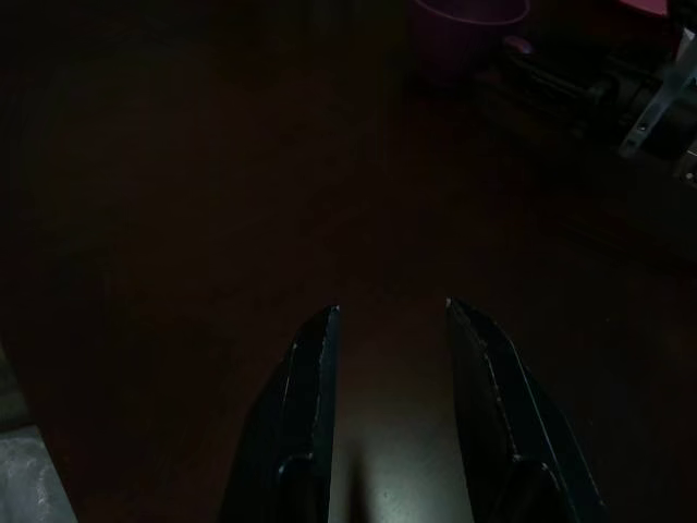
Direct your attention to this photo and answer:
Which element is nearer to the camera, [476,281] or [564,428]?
[564,428]

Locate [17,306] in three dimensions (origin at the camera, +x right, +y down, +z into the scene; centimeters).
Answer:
(-15.2, 2.1, 20.1)

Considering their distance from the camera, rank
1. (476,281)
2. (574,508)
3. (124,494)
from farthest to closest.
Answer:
(476,281) > (124,494) > (574,508)

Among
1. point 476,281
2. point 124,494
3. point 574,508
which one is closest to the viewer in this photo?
point 574,508

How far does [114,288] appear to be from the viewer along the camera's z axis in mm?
211

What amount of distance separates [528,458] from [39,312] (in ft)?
0.709

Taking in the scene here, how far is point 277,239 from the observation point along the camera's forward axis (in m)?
0.236

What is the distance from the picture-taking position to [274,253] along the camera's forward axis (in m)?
0.230

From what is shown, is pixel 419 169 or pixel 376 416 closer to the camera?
pixel 376 416

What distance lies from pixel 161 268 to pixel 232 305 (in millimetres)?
43

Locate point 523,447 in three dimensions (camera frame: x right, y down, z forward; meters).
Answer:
(0.025, 0.028, 0.065)

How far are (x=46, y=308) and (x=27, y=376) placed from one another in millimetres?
32

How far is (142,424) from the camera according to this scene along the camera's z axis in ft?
0.574

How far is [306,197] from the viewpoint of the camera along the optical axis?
25.7 cm

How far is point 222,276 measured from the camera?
217 millimetres

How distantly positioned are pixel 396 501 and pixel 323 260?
0.381 feet

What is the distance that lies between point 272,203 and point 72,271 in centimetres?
10.5

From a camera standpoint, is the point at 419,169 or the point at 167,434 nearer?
the point at 167,434

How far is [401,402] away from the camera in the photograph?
190mm

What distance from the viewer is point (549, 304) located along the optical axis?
231 mm

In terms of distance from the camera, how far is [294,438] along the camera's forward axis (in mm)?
67

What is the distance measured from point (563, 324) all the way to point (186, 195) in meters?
0.211

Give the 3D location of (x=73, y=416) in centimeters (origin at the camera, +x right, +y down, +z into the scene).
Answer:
(-11.0, 6.2, 17.5)
